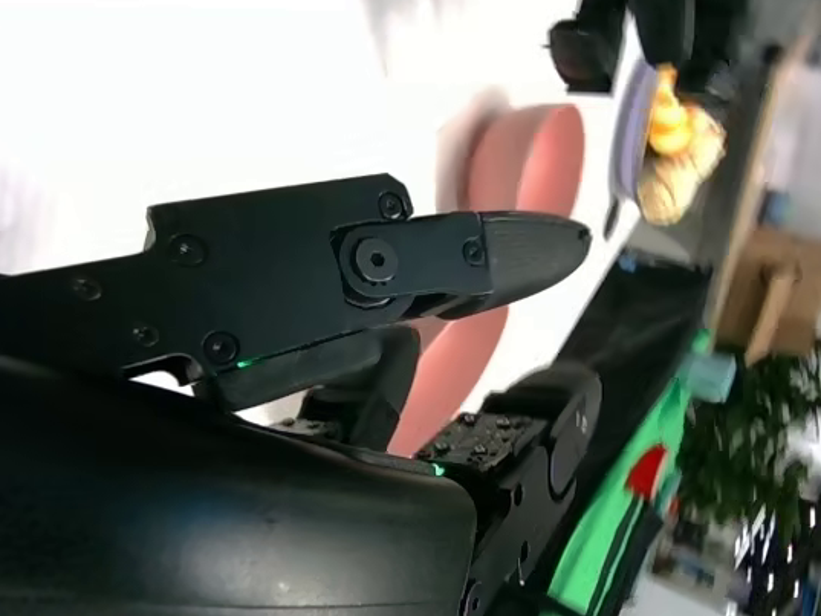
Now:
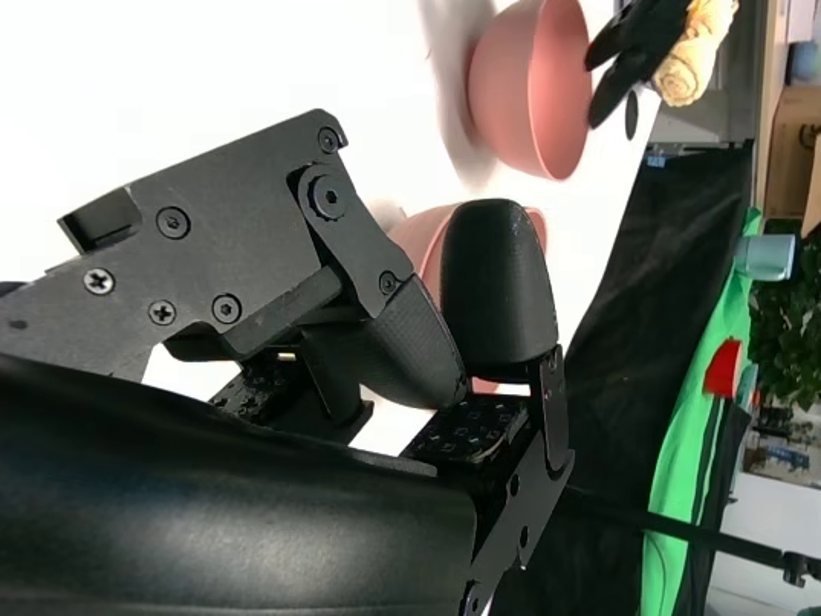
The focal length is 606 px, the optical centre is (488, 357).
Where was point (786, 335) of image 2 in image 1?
[715, 452]
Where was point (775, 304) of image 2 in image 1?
[711, 421]
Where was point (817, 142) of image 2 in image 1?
[773, 283]
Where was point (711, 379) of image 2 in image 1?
[635, 479]
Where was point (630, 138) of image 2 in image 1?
[606, 239]
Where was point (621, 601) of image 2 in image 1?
out of view
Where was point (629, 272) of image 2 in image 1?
[580, 358]
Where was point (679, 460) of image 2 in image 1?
[587, 551]
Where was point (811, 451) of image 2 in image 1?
[717, 572]
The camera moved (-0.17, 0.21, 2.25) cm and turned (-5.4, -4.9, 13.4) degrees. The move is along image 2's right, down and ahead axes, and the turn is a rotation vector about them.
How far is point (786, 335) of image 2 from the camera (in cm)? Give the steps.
Same point in image 1: (715, 452)
Lens distortion: small
With the camera's turn undone = (715, 452) rotated by (5.4, 4.9, -13.4) degrees = (784, 334)
Parallax in x = 784 − 786 = -2 px, too small to triangulate
Depth by eye ≈ 285.9 cm
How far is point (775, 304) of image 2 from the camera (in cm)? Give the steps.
Same point in image 1: (711, 421)
Lens distortion: small
With the camera's turn undone = (711, 421) rotated by (5.4, 4.9, -13.4) degrees = (774, 304)
Parallax in x = 774 − 775 = -1 px, too small to triangulate
Depth by eye ≈ 287.1 cm
